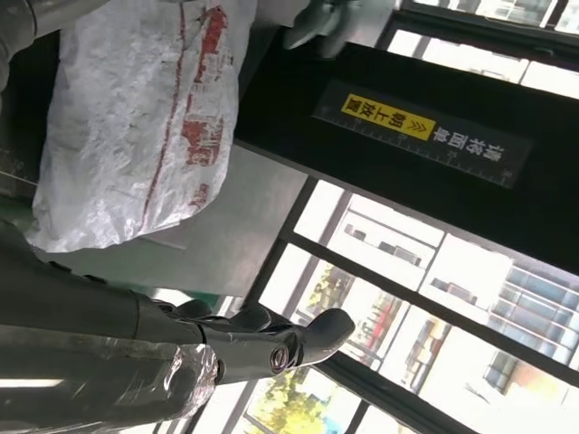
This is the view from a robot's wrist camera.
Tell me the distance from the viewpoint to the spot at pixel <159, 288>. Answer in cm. Approx. 58.3 centimetres
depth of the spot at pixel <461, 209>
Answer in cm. Approx. 41.5 centimetres
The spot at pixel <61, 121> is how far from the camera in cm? Approx. 28.0 centimetres
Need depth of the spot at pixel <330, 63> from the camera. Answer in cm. Approx. 48.5 centimetres
